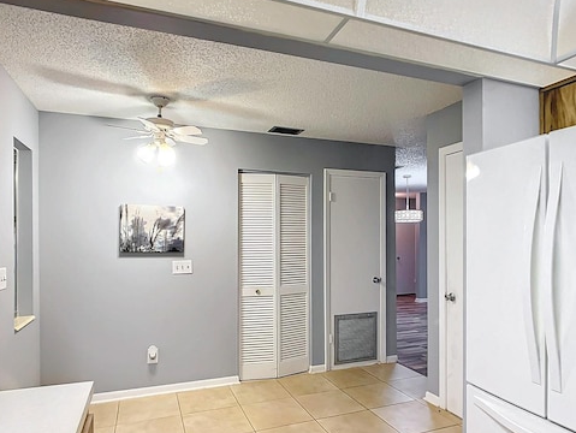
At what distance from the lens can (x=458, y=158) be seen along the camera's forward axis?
123 inches

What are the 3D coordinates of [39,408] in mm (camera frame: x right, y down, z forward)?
(-834, 644, 1268)

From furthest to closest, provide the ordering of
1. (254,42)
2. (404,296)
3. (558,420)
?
(404,296)
(254,42)
(558,420)

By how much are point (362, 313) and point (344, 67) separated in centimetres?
274

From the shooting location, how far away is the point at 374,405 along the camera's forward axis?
10.5 ft

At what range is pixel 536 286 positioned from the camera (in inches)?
56.3

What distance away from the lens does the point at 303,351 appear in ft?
13.3

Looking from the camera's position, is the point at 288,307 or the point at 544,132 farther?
the point at 288,307

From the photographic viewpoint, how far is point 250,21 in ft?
5.18

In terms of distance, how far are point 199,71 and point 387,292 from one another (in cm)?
310

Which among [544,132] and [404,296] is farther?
[404,296]

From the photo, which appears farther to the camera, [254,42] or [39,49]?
[39,49]

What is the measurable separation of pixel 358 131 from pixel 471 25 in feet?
7.02

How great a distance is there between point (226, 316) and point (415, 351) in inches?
102

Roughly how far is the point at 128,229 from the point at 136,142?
0.78 m

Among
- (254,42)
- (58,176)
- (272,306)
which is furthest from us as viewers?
(272,306)

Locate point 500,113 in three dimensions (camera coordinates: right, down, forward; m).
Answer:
(1.11, -0.53, 2.03)

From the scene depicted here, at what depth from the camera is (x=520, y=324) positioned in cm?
149

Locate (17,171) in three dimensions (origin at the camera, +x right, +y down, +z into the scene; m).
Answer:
(-2.11, -0.35, 3.05)

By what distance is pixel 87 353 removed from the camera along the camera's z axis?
328 cm

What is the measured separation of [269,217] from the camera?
13.0ft

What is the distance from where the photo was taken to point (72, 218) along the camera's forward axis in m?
3.31

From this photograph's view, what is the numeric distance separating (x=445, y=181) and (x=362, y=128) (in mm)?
952
